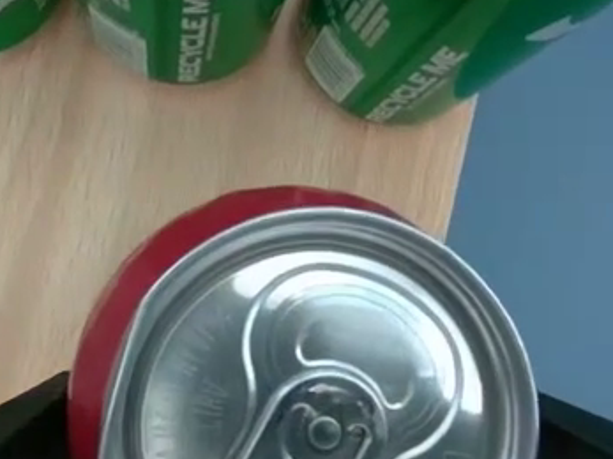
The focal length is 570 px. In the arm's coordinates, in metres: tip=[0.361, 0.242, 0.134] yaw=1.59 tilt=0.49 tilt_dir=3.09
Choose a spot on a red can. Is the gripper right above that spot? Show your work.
Red can: at (304, 426)
Where the gripper would land: (275, 401)
Gap right in the image ≈ -0.001 m
Gap up in the image ≈ -0.002 m
Image right, in the arm's axes = (cos(yaw), sin(yaw)) = (cos(1.59), sin(1.59)) = (-0.019, 1.000)
Image up, in the arm's axes = (-sin(yaw), cos(yaw)) = (-1.000, -0.019)
Move = gap right * image right + gap up * image up = -0.001 * (-0.019, 1.000) + (-0.002) * (-1.000, -0.019) = (0.002, -0.001) m
New position = tip + move = (0.361, 0.242) + (0.002, -0.001) = (0.363, 0.241) m
Distance to move = sqrt(0.002^2 + (-0.001)^2) = 0.002 m
Lined up (within 0.02 m)? 0.002 < 0.02, so yes
